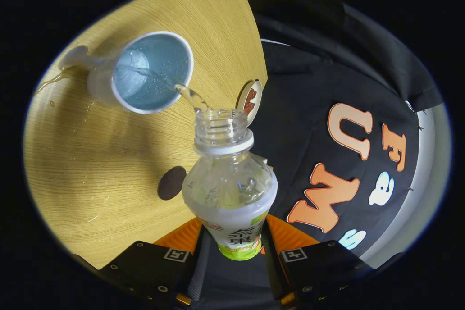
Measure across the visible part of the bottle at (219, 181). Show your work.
Real size ≈ 6.0 cm
Endpoints: (186, 175), (277, 192)
Size in the image = √((277 − 186)² + (192 − 175)²) = 93 px
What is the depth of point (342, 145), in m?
0.598
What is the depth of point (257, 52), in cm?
48.1
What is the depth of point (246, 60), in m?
0.445
